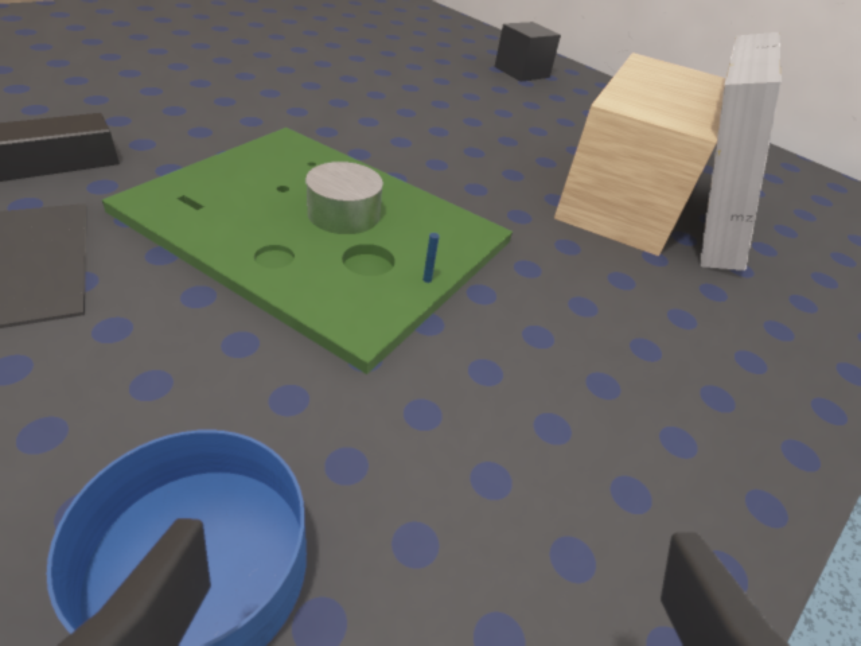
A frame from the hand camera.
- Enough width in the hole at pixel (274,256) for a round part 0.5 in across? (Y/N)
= Y
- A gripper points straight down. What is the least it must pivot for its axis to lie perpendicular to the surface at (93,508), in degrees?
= 90
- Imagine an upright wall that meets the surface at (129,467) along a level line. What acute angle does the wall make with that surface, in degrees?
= 0
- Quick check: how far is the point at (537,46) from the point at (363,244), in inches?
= 14.5
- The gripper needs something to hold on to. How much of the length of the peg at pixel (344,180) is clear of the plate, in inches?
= 0.9
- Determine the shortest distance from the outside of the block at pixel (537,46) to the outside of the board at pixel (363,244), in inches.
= 10.8
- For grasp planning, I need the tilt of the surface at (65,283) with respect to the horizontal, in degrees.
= 0
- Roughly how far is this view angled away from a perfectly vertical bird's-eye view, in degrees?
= 47
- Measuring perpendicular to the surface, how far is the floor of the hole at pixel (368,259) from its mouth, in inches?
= 0.3
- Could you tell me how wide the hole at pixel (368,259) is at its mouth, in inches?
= 1.2
